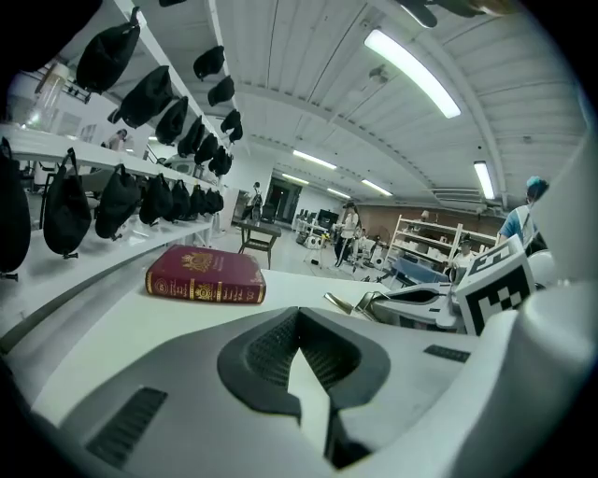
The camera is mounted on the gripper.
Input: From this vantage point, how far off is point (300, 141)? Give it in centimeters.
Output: 333.3 centimeters
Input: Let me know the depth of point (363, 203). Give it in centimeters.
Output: 512.1 centimeters
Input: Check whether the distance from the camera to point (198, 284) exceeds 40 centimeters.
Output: no
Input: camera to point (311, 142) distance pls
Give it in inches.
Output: 127.8 inches
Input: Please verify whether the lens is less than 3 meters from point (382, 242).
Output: no
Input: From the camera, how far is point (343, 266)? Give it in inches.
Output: 142.6 inches
